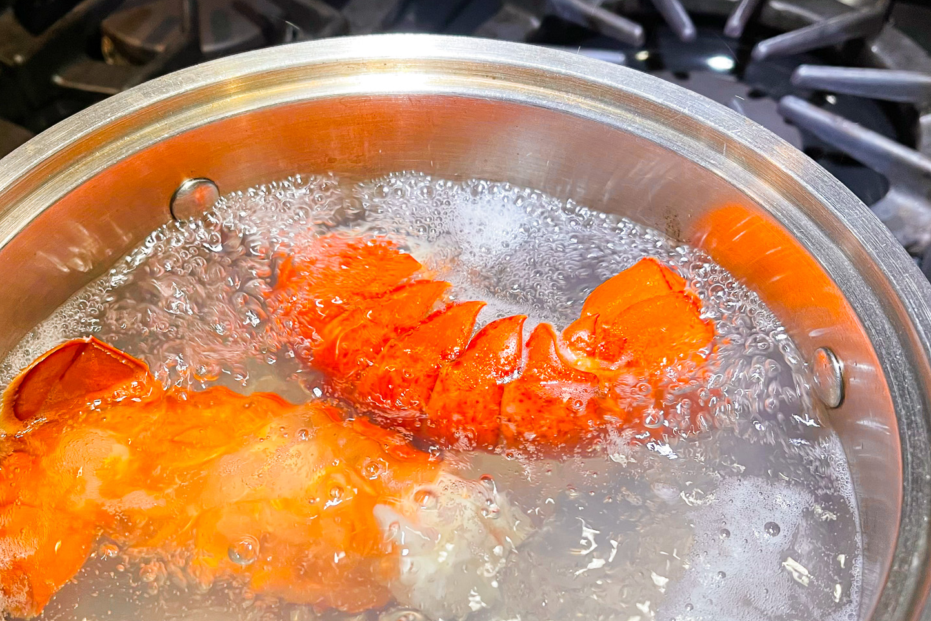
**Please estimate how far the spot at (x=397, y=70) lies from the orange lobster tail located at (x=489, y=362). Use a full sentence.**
The Euclidean distance from the spot at (x=397, y=70) to the orange lobster tail located at (x=489, y=362) measures 94 mm.

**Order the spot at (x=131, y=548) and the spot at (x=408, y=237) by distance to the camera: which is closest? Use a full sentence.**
Depth-wise, of the spot at (x=131, y=548) and the spot at (x=408, y=237), the nearer is the spot at (x=131, y=548).

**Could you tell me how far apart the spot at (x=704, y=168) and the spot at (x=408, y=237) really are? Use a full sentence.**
Taking depth into account, the spot at (x=704, y=168) and the spot at (x=408, y=237) are 99 mm apart.

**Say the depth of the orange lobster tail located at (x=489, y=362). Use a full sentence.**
The distance between the lens and the orange lobster tail located at (x=489, y=362) is 354 mm.

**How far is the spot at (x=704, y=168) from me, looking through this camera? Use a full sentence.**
In this image, the depth of the spot at (x=704, y=168) is roughly 336 mm.

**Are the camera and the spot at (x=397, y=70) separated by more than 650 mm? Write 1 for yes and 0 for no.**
0

